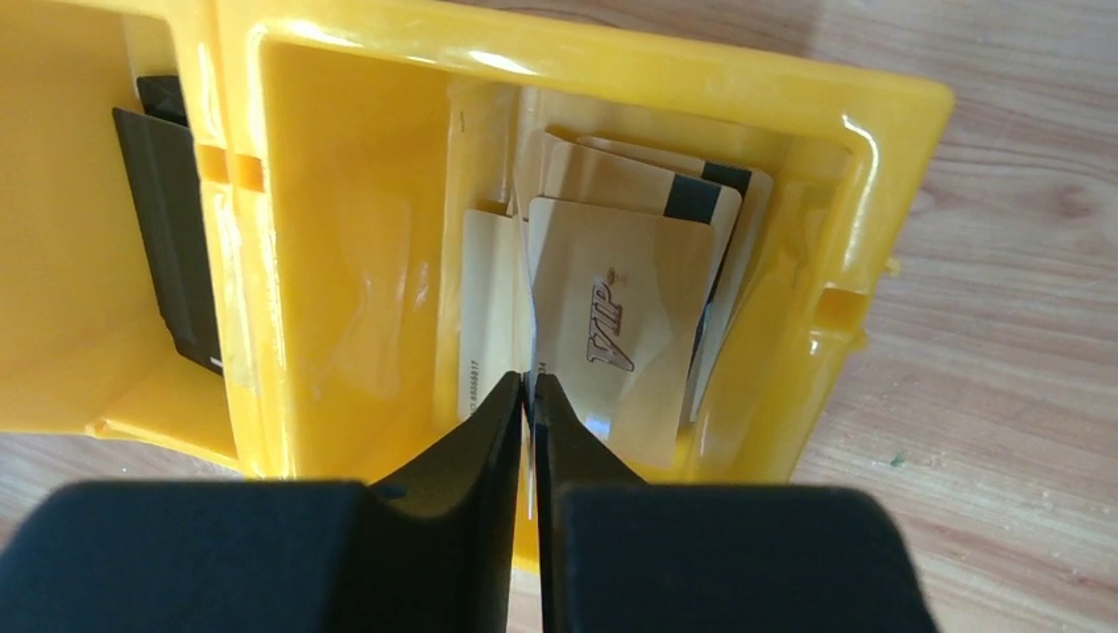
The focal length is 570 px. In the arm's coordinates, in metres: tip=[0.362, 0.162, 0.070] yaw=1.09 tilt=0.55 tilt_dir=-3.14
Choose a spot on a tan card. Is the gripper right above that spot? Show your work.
Tan card: pixel (618, 263)
Spot straight below the gripper: (567, 332)
Error right in the image: about 0.016 m
Error up in the image: about 0.024 m
Image right, in the arm's axes = (cos(yaw), sin(yaw)) = (cos(1.09), sin(1.09)) = (0.462, 0.887)
Image up, in the arm's axes = (-sin(yaw), cos(yaw)) = (-0.887, 0.462)
Move = error right * image right + error up * image up = 0.016 * (0.462, 0.887) + 0.024 * (-0.887, 0.462) = (-0.014, 0.025) m
New position = tip + move = (0.362, 0.162) + (-0.014, 0.025) = (0.348, 0.187) m
Length of the move = sqrt((-0.014)^2 + 0.025^2) = 0.029 m
Lined up (within 0.02 m)? 0.029 >= 0.02, so no
